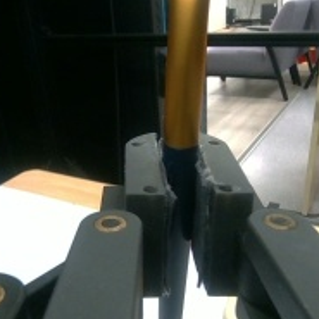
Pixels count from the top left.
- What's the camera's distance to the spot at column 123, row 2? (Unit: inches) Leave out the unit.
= 51.6
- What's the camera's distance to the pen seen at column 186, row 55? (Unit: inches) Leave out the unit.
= 3.6
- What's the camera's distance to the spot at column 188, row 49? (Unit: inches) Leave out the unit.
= 3.6
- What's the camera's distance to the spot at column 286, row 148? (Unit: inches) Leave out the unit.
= 90.4
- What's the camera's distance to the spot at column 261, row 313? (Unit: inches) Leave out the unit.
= 3.0
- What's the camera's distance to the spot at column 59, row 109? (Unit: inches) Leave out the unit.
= 61.0
